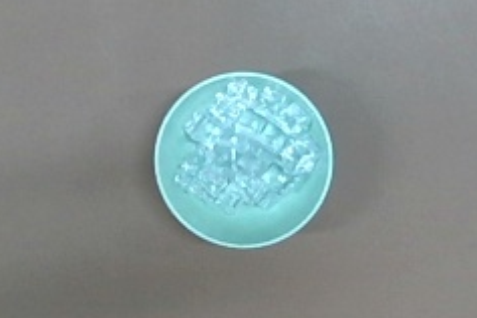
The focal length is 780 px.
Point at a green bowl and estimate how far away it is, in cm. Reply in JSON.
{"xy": [252, 226], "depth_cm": 60.8}
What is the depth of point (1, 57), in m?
0.626
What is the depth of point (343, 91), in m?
0.634
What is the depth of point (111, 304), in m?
0.651
